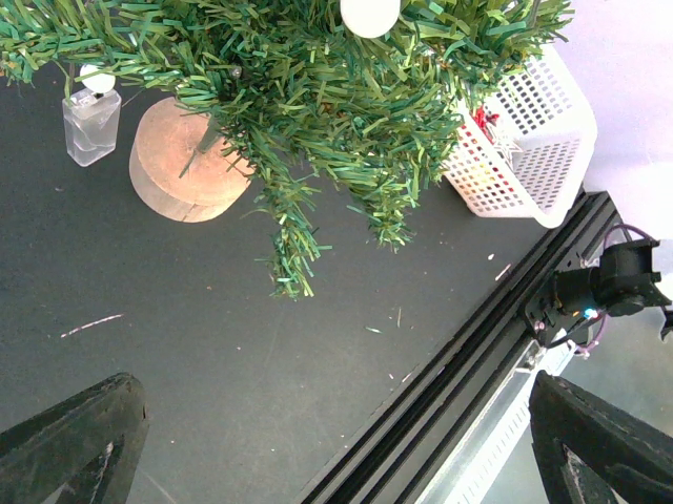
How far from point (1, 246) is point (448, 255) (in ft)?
1.457

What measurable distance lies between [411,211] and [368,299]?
0.131 metres

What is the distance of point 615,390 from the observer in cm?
66.5

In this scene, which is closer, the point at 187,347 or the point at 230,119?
the point at 230,119

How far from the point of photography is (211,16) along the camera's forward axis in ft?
0.569

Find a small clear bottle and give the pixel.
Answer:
(92, 124)

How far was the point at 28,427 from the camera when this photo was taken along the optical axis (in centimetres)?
6.6

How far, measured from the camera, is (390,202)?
0.695 ft

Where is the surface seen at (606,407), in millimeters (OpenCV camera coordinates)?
(48, 28, 74)

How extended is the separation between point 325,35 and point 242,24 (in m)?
0.047

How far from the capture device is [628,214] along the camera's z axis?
80.1cm

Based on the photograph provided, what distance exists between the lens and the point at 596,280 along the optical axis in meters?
0.553

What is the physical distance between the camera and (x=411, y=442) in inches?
17.33

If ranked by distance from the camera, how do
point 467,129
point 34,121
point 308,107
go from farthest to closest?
point 467,129 → point 34,121 → point 308,107

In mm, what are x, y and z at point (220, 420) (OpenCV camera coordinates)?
(-97, 137, 340)

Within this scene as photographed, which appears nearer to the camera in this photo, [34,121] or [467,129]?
[34,121]

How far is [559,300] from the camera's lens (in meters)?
0.599

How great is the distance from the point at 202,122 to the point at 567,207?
0.432 m
